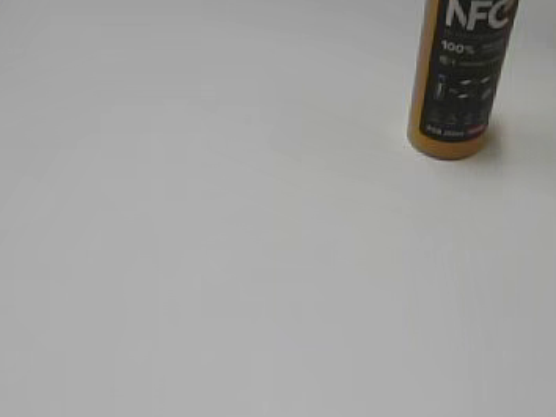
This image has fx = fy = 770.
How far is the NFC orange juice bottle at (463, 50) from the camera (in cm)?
45.3
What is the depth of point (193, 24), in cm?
63.3
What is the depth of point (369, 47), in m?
0.607
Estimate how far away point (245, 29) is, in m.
0.628
